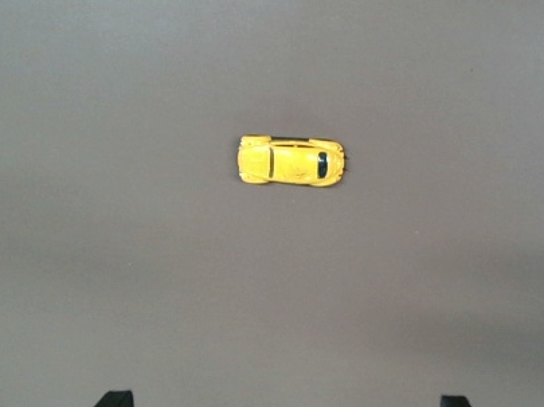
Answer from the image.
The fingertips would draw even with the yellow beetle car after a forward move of 35.2 cm.
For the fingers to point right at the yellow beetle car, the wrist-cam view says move up.
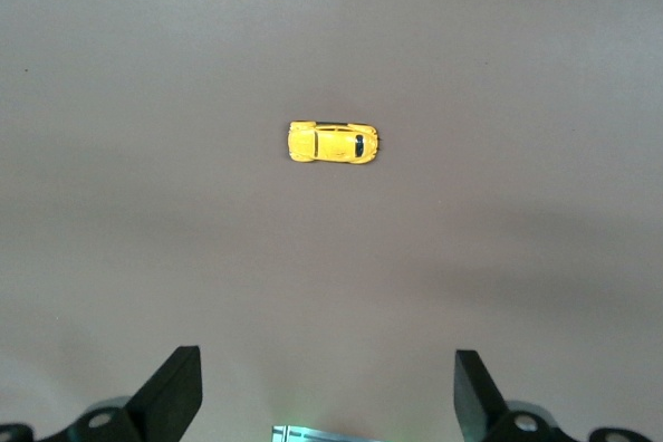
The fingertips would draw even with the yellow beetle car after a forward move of 34.6 cm.
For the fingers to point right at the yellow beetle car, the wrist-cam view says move up.
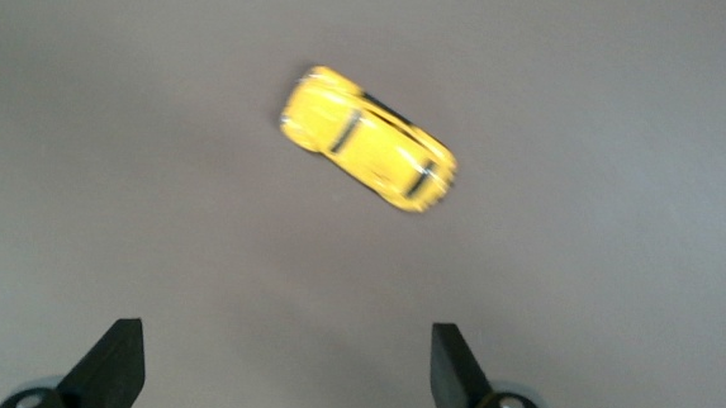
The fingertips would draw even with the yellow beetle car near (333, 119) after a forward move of 11.1 cm.
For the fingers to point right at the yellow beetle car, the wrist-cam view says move up.
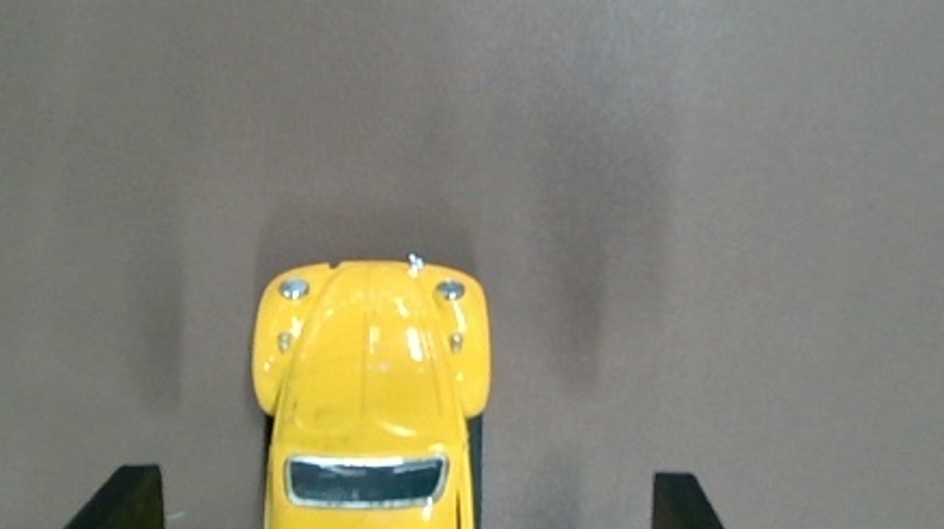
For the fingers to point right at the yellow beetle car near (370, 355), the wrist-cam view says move up.
